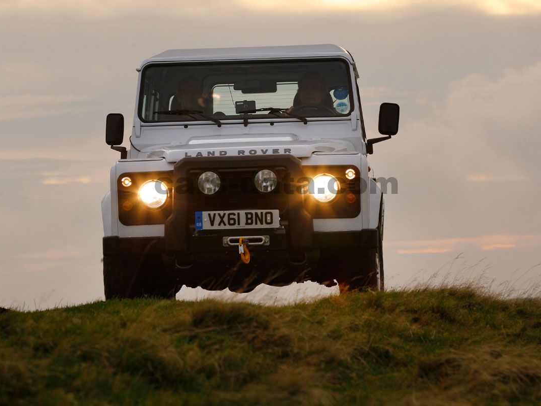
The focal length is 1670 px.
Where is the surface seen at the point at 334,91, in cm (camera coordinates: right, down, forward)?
(71, -122, 1828)

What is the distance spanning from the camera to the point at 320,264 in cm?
1672

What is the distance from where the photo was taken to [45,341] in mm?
10319

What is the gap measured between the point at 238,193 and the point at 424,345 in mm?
2926

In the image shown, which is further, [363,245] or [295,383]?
[363,245]

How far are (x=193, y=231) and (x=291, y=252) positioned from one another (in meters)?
0.91

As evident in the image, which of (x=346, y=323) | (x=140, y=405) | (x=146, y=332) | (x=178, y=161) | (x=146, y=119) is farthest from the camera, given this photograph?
(x=146, y=119)

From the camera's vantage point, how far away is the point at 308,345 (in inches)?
427

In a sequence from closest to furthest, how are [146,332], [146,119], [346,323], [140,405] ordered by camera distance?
[140,405], [146,332], [346,323], [146,119]

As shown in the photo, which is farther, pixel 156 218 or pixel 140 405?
pixel 156 218

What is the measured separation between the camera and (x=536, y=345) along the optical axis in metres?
13.6

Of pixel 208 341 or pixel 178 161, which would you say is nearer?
pixel 208 341

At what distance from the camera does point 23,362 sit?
8857mm

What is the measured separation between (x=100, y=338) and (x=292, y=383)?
2.03 metres

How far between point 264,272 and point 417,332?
3131 mm

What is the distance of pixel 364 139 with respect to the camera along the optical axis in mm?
19339

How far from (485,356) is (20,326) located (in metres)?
3.21

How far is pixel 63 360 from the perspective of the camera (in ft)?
31.5

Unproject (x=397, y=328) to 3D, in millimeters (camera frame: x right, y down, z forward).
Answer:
(999, 985, 13144)

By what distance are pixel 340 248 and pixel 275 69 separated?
12.2 feet

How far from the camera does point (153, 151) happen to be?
663 inches

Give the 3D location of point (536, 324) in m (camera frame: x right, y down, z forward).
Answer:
(2.56, 1.17, 16.05)

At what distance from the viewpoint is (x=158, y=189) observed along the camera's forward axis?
15.2 m
